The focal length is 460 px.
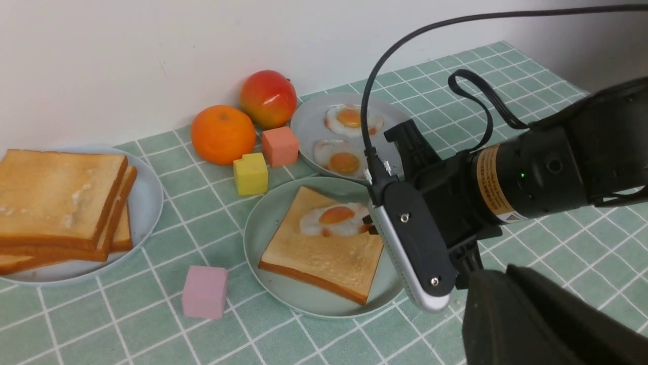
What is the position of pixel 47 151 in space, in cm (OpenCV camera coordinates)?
(-30.7, -4.0, 50.3)

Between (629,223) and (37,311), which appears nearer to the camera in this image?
(37,311)

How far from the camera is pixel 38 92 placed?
48.1cm

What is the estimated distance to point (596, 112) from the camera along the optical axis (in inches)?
9.79

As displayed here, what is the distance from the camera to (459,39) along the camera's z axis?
0.832 meters

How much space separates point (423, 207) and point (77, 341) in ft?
1.056

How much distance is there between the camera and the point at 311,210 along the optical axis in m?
0.496

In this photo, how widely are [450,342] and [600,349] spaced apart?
399 mm

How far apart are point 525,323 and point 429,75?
0.767 meters

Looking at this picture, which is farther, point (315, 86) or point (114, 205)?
point (315, 86)

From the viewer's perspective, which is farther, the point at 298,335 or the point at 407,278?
the point at 298,335

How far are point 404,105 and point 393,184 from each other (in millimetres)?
470

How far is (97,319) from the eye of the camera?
0.417 metres

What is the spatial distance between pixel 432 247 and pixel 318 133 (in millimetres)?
393

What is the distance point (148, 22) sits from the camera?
0.493 meters

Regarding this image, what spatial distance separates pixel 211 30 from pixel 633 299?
0.575 metres

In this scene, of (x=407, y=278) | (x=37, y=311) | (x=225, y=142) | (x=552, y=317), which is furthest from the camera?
(x=225, y=142)

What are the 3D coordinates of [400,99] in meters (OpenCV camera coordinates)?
(0.120, -0.145, 0.749)

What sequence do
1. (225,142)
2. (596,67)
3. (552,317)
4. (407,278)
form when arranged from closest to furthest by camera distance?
(552,317)
(407,278)
(225,142)
(596,67)

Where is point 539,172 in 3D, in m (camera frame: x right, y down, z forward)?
(0.126, -0.010, 0.273)

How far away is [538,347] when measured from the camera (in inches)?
3.33

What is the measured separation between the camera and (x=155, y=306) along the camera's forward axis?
0.434m

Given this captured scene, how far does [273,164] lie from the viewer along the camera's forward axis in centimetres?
58.1
